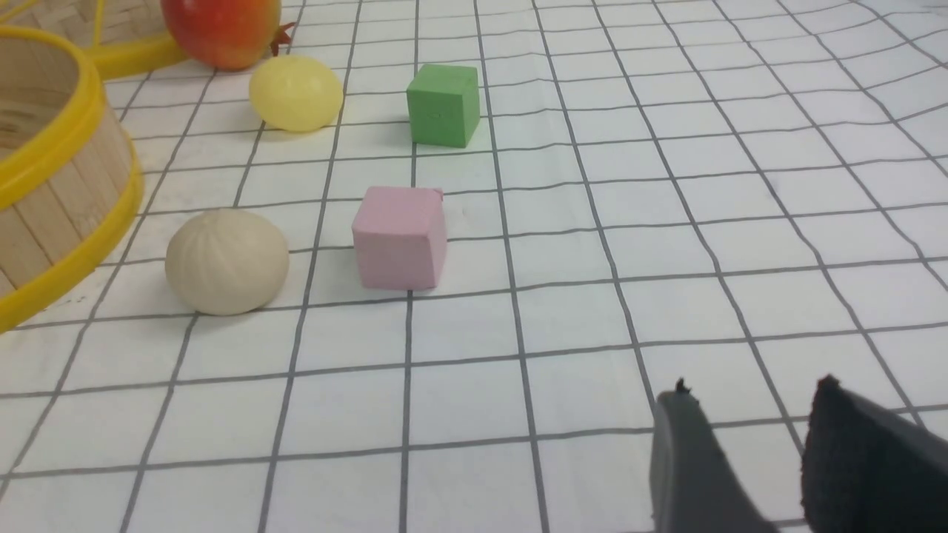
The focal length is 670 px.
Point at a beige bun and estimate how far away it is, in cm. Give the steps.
Location: (226, 260)
Edges: (227, 208), (227, 315)
Apparent span = 315 - 208 = 107 px
Real span ≈ 4.7 cm
Distance = focal length * real span / apparent span = 670 * 4.7 / 107 = 29.4 cm
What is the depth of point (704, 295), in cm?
29.9
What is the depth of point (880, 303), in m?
0.289
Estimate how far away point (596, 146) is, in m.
0.392
